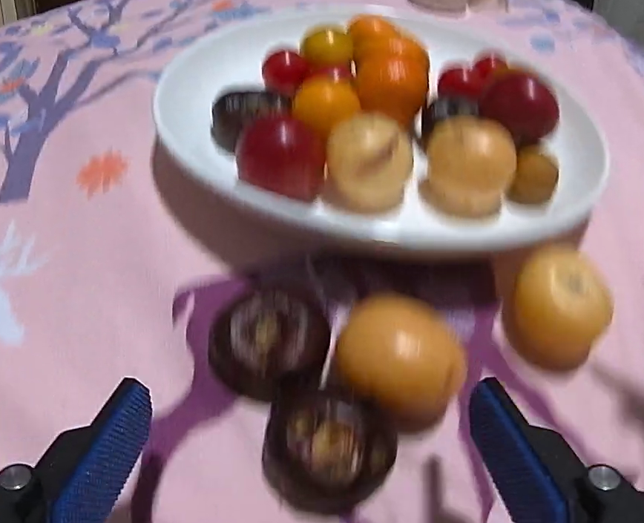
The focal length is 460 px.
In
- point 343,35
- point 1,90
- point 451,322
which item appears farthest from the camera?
point 1,90

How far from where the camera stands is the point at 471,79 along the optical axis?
247 mm

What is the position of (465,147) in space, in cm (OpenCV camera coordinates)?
(6.2, -4.9, 18.6)

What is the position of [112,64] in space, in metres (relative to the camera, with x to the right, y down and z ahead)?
(-0.170, -0.162, 0.321)

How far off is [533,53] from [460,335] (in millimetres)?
331

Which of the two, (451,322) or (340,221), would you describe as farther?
(451,322)

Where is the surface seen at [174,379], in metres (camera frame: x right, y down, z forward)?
(-0.054, 0.043, 0.157)

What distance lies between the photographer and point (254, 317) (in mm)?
154

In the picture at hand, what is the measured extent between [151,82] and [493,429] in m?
0.304

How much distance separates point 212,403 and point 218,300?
0.144 ft

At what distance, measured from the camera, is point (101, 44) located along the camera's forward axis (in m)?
0.364

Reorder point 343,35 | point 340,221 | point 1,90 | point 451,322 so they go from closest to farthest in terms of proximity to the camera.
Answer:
point 340,221 → point 451,322 → point 343,35 → point 1,90

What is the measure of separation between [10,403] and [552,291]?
21.1 cm

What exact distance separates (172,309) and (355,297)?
0.074m

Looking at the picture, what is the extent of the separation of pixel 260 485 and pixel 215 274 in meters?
0.090

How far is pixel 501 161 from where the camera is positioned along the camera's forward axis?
188 mm

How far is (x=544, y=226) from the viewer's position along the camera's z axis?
16.3 cm

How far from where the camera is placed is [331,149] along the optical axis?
0.621ft

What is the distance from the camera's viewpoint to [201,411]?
0.150 metres

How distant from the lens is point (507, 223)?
0.202 m

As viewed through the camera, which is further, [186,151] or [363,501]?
[186,151]

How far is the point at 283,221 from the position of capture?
16.5cm
